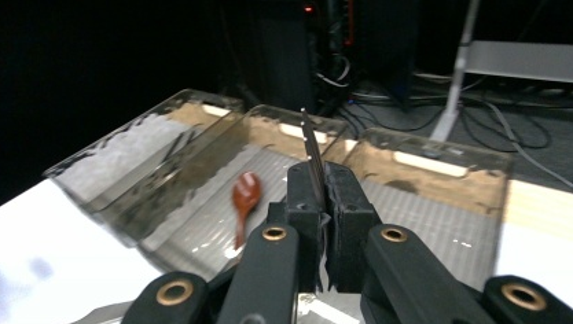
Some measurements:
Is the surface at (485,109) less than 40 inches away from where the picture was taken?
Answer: no
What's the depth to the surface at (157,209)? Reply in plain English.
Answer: About 14.4 inches.
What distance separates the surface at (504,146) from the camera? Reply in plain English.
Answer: Close to 53.5 inches.
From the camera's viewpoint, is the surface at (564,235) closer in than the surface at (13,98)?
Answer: yes
